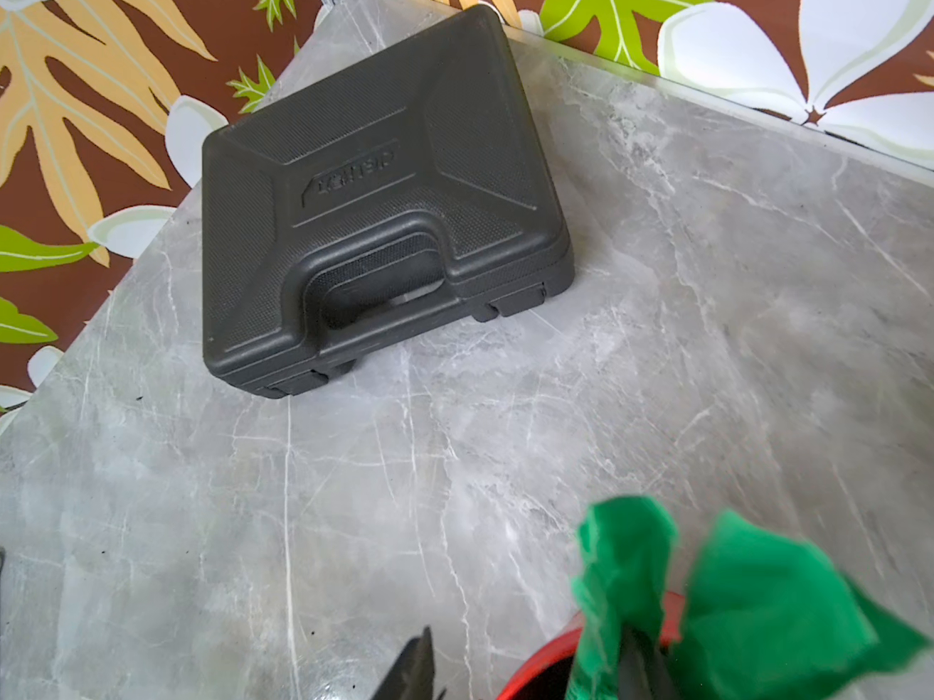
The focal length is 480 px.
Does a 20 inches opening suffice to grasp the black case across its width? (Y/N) Y.
